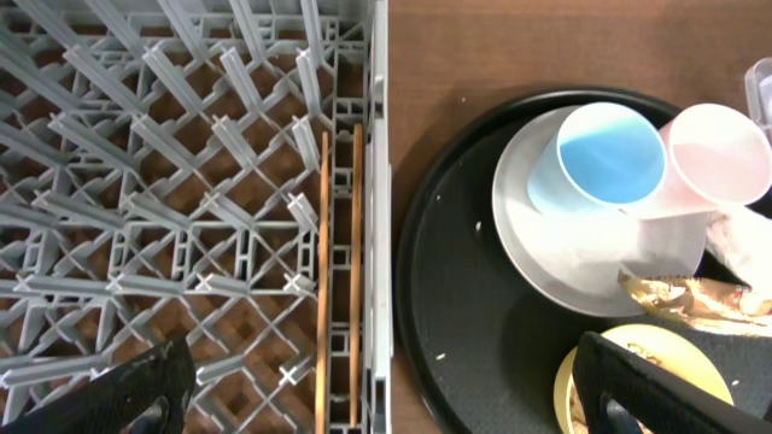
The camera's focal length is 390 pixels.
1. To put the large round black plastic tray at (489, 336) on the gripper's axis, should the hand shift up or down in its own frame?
down
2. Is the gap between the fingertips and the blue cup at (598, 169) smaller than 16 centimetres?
nope
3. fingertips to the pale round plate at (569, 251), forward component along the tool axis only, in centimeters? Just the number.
22.3
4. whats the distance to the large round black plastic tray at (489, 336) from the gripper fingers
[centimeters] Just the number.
25.1
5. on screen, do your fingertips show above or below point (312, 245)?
below
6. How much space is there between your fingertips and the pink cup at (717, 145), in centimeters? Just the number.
31.3
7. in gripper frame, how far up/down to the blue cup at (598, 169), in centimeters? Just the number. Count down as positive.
2.8
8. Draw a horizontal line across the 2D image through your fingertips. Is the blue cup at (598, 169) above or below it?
above
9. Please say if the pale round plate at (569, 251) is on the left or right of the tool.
right
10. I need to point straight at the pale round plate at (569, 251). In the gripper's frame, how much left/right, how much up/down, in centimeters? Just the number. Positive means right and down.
(16.0, 10.5)
